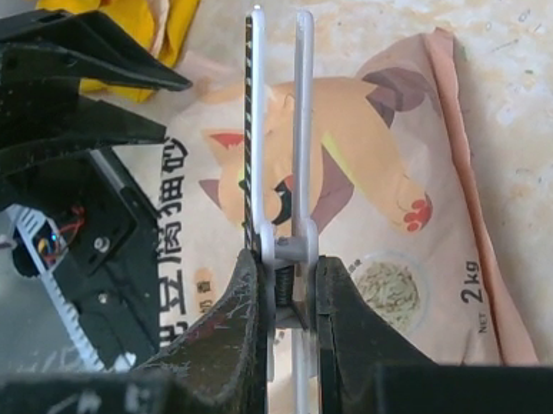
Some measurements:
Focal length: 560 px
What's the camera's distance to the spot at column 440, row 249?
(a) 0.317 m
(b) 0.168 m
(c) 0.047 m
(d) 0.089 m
a

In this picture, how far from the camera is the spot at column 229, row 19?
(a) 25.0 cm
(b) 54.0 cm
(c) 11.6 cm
b

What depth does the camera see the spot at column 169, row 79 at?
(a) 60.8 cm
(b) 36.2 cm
b

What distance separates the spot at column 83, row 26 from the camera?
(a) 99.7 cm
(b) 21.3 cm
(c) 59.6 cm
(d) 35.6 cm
d

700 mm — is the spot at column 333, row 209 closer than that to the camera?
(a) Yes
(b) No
a

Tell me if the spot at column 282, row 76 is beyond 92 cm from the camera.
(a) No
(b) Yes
a

